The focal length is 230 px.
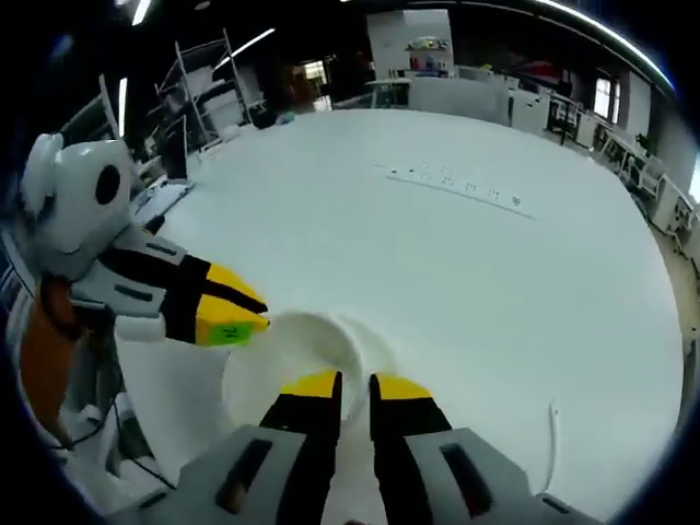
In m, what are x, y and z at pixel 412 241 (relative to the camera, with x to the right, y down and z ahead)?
(0.073, -0.030, 0.287)

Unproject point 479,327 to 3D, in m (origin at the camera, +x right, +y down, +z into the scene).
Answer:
(0.121, 0.061, 0.197)

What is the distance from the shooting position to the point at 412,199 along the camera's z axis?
34.6 cm

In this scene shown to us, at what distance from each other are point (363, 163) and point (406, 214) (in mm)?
206

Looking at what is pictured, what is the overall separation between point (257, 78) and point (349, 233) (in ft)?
19.982

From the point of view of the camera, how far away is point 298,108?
4494 millimetres

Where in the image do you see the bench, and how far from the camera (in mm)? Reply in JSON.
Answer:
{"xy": [459, 273], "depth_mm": 242}

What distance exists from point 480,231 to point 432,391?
21.7cm

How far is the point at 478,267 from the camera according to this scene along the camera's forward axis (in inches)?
9.57

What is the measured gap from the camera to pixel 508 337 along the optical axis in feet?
0.601

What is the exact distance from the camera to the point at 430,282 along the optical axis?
0.242 m

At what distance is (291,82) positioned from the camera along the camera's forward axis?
12.920 ft

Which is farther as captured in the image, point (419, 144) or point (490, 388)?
point (419, 144)

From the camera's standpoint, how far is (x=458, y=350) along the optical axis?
188 mm

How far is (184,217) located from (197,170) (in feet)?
1.610

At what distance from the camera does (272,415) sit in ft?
0.217

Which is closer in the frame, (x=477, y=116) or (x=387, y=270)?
(x=387, y=270)

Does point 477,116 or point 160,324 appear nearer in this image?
point 160,324
